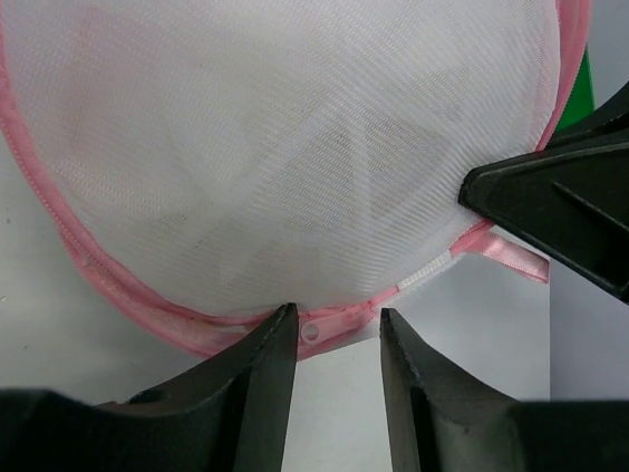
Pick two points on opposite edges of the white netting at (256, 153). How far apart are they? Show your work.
Real span ~ 14.6 cm
Edge pixels: (38, 153), (518, 153)
Span in pixels = 518 - 38 = 480 px
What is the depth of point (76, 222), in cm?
10.7
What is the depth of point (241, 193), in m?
0.116
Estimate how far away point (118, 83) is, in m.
0.098
